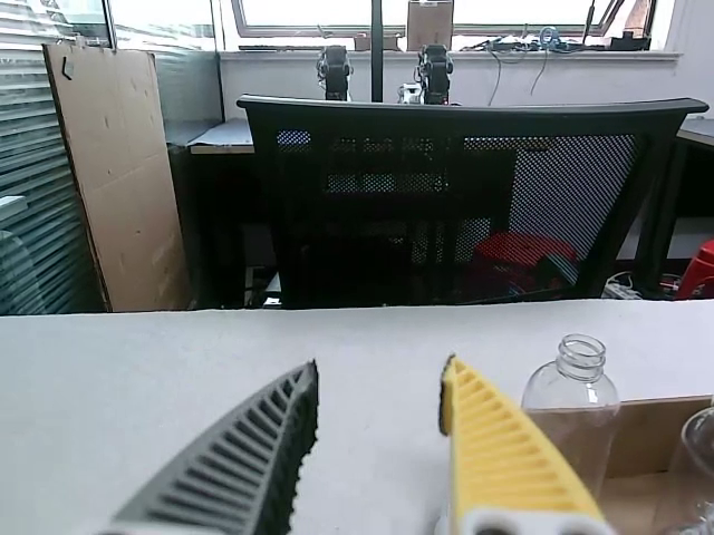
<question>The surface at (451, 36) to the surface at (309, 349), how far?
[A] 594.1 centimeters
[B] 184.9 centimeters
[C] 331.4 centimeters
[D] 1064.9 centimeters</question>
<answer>[B]</answer>
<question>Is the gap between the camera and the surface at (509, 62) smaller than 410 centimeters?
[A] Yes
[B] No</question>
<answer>[A]</answer>
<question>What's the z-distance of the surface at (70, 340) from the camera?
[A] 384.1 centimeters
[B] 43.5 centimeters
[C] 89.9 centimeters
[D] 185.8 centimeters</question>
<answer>[B]</answer>
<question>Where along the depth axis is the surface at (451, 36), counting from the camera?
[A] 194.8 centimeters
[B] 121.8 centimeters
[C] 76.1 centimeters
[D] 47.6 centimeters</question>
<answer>[A]</answer>
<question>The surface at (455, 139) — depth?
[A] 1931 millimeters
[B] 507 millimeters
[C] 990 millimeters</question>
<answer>[B]</answer>
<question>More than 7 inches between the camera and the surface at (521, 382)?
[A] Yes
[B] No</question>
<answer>[A]</answer>
